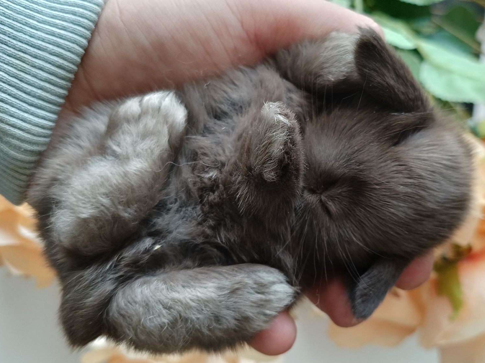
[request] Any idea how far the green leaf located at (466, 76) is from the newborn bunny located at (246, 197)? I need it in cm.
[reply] 9.4 cm
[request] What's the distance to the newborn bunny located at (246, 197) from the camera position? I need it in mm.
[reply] 153 mm
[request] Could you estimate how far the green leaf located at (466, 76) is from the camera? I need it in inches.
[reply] 7.8 in
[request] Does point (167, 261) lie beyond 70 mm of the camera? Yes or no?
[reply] yes
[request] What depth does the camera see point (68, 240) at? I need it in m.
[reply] 0.149 m
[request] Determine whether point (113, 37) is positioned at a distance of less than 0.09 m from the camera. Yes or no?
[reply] no
